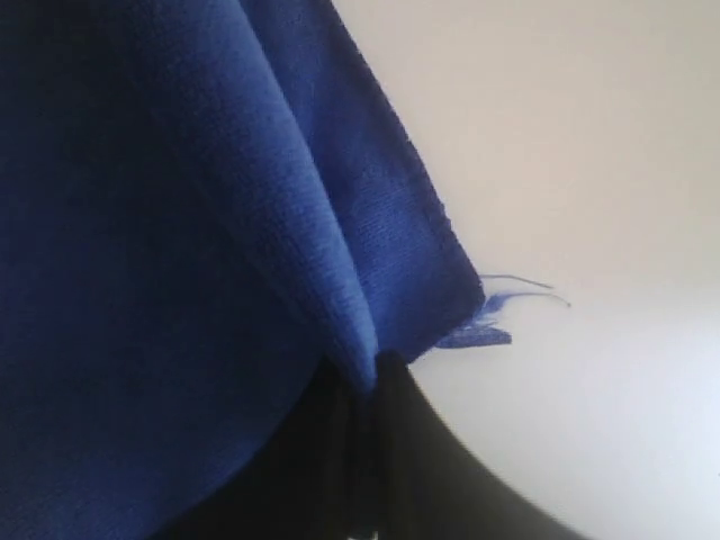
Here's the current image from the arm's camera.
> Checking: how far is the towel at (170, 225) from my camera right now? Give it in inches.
Approximately 5.5 inches
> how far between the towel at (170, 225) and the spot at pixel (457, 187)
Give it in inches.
Approximately 3.4 inches
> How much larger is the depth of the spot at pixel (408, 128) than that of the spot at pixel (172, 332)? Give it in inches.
Approximately 1.2 inches
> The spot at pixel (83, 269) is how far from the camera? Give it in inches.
Approximately 5.3 inches
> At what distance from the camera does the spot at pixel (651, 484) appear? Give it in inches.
Approximately 7.1 inches
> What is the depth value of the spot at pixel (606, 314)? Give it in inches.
Approximately 7.3 inches
